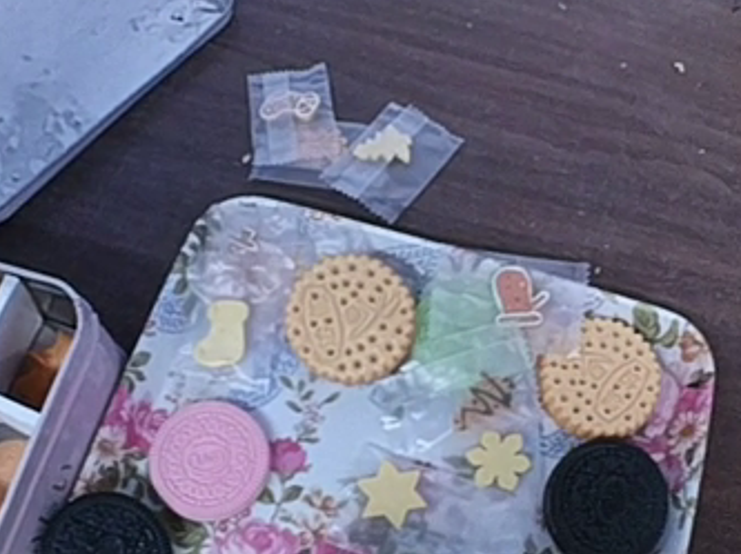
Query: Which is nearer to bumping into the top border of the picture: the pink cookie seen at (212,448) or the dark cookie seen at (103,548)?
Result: the pink cookie
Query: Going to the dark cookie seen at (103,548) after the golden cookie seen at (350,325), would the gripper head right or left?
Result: left
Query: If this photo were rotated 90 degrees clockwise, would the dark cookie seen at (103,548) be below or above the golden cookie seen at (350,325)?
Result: above
